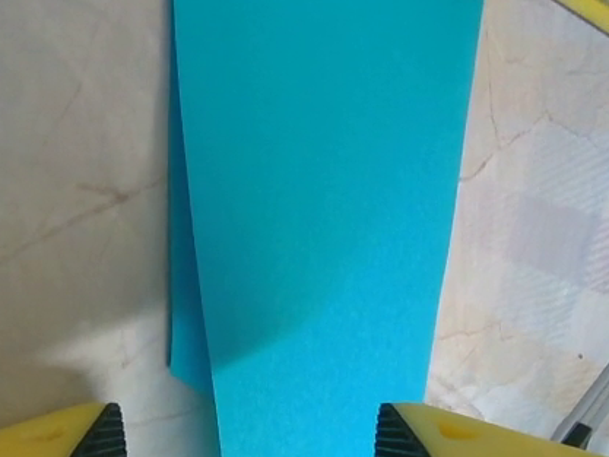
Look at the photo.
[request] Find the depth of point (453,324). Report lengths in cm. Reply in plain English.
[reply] The distance between the lens and point (453,324) is 20.4 centimetres.
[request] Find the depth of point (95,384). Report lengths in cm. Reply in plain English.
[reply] The distance between the lens and point (95,384) is 9.0 centimetres.
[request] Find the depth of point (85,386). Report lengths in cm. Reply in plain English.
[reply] The distance between the lens and point (85,386) is 8.8 centimetres.
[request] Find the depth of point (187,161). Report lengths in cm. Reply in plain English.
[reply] The distance between the lens and point (187,161) is 8.9 centimetres.
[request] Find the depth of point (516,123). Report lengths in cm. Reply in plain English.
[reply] The distance between the lens and point (516,123) is 18.9 centimetres.
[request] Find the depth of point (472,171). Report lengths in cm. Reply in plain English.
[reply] The distance between the lens and point (472,171) is 17.5 centimetres.
